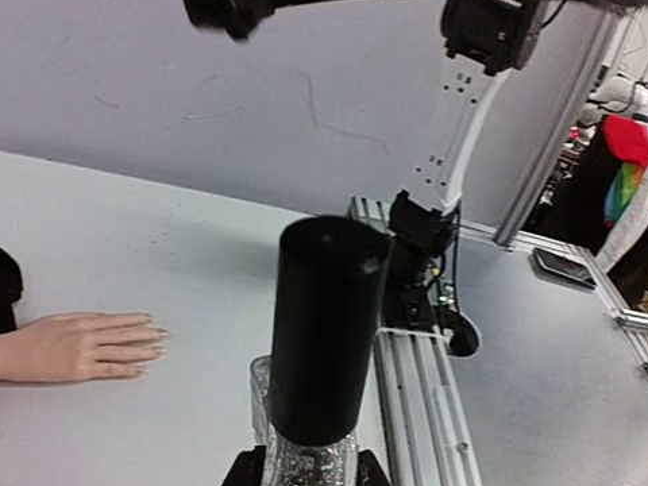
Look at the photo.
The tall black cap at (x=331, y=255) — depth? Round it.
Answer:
~2 in.
